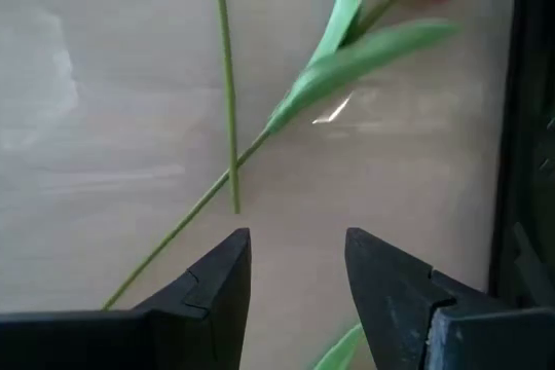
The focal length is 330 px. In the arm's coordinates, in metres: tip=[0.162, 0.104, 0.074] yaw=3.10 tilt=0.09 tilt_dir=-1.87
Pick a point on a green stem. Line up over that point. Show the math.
Green stem: pixel (263, 135)
Spot straight below the gripper: (288, 176)
Offset right in the image: about -0.015 m
Offset up in the image: about 0.023 m
Image right, in the arm's axes = (cos(yaw), sin(yaw)) = (cos(3.10), sin(3.10)) = (-0.999, 0.042)
Image up, in the arm's axes = (-sin(yaw), cos(yaw)) = (-0.042, -0.999)
Move = offset right * image right + offset up * image up = -0.015 * (-0.999, 0.042) + 0.023 * (-0.042, -0.999) = (0.014, -0.024) m
Goal = tip + move = (0.162, 0.104) + (0.014, -0.024) = (0.176, 0.080) m
Distance to move = sqrt(0.014^2 + (-0.024)^2) = 0.028 m
Already lined up (within 0.02 m)? 0.028 >= 0.02, so no
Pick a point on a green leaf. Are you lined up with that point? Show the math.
Green leaf: pixel (401, 39)
Spot straight below the gripper: (288, 176)
Offset right in the image: about 0.057 m
Offset up in the image: about 0.073 m
Image right, in the arm's axes = (cos(yaw), sin(yaw)) = (cos(3.10), sin(3.10)) = (-0.999, 0.042)
Image up, in the arm's axes = (-sin(yaw), cos(yaw)) = (-0.042, -0.999)
Move = offset right * image right + offset up * image up = 0.057 * (-0.999, 0.042) + 0.073 * (-0.042, -0.999) = (-0.060, -0.071) m
Goal = tip + move = (0.162, 0.104) + (-0.060, -0.071) = (0.102, 0.033) m
Distance to move = sqrt((-0.060)^2 + (-0.071)^2) = 0.093 m
Lined up (within 0.02 m)? 0.093 >= 0.02, so no
